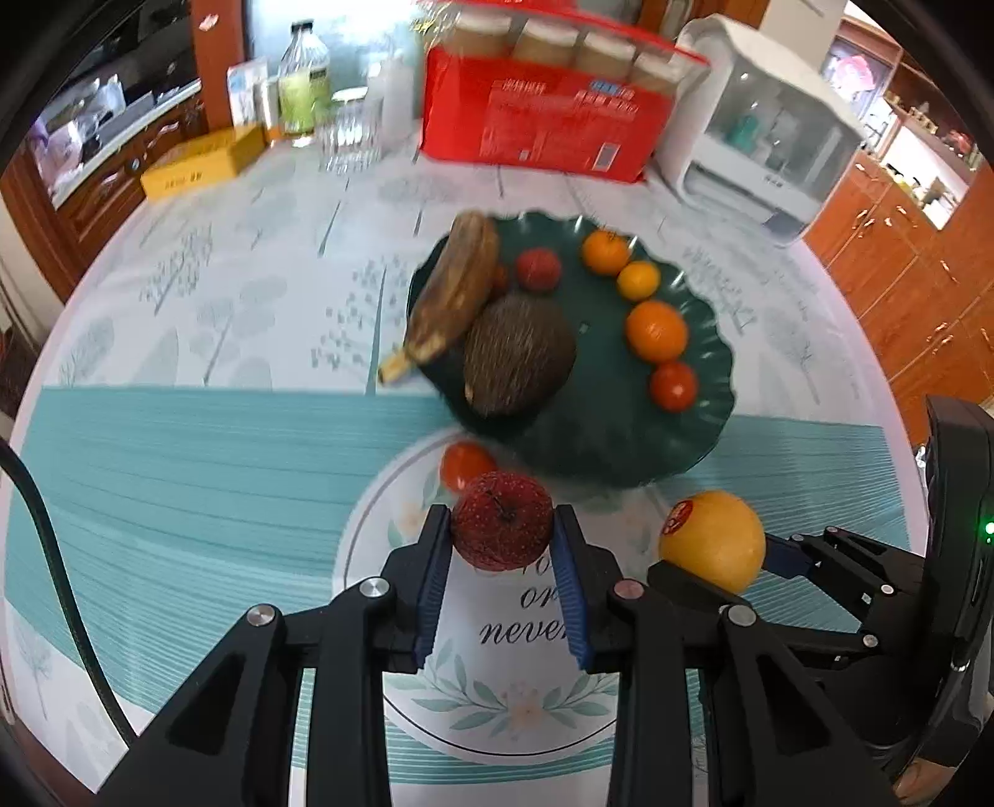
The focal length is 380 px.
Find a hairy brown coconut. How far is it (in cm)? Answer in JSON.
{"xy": [519, 354], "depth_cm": 18.8}
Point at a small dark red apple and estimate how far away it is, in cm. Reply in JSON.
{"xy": [502, 528], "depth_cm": 10.8}
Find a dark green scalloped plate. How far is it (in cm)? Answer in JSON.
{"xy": [597, 435], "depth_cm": 22.7}
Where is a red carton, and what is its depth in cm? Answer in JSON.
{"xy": [547, 125], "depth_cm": 32.6}
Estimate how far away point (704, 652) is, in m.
0.06
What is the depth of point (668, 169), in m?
0.41
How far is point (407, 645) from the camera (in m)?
0.07
